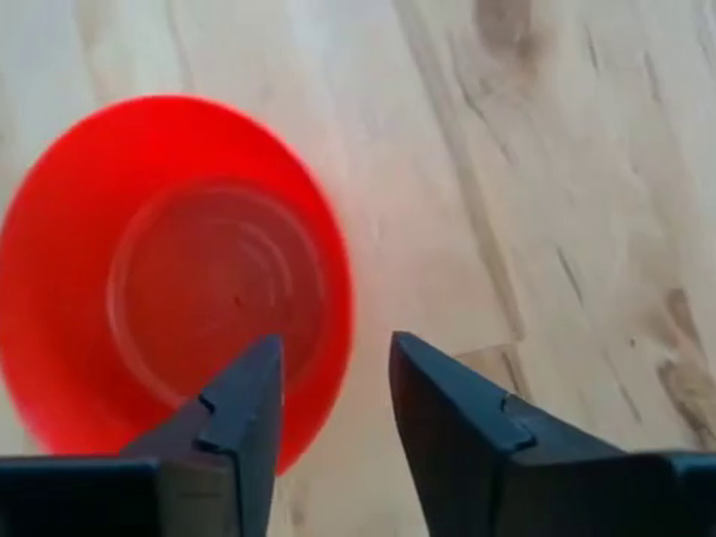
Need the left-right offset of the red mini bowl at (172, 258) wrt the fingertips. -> Left by 5.7 centimeters.
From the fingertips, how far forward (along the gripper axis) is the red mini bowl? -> 8.1 centimeters.
